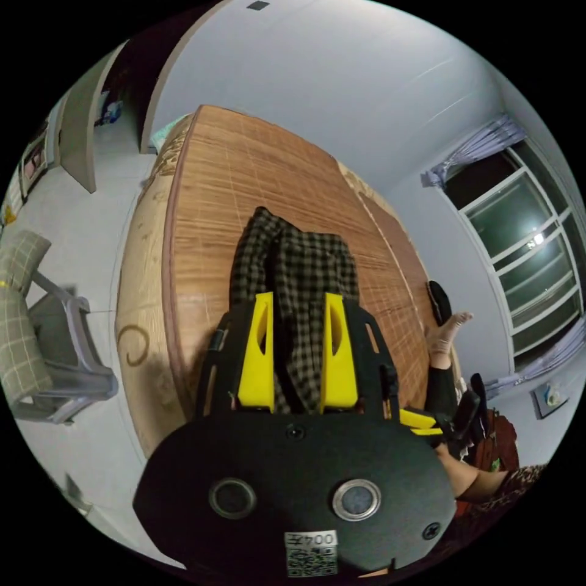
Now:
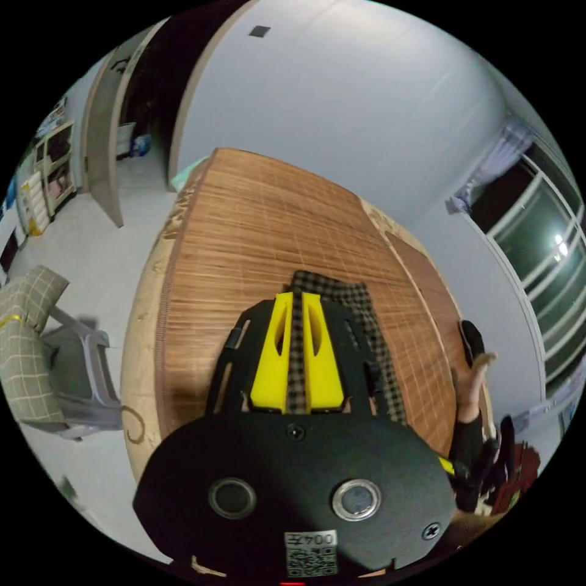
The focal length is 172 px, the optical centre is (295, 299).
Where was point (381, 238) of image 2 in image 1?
[355, 197]
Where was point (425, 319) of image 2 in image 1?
[395, 269]
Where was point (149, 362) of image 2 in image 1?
[151, 275]
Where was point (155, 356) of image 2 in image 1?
[158, 268]
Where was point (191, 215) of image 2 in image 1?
[184, 157]
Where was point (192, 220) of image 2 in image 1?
[186, 161]
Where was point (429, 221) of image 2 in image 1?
[403, 191]
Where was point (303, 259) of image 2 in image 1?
[286, 200]
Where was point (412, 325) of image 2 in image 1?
[383, 271]
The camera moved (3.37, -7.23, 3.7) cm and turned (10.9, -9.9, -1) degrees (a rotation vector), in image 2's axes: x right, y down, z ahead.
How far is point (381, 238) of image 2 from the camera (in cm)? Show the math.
Match in image 1: (355, 197)
Lens distortion: too large to triangulate
Depth ≈ 70.4 cm
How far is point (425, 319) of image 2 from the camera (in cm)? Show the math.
Match in image 1: (395, 269)
Lens distortion: too large to triangulate
Depth ≈ 52.1 cm
